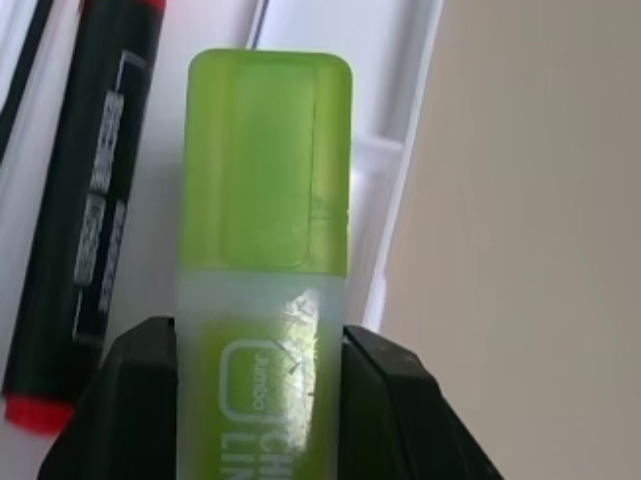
I need to know which is nearer the camera, point (291, 46) or the red-and-black marker @ (89, 163).
the red-and-black marker @ (89, 163)
How far is the light green highlighter @ (261, 339) from me, looking through this camera? (Unit: centimetres)
10.8 centimeters
Depth comparison between point (295, 445) and point (449, 163): which is farther?
point (449, 163)
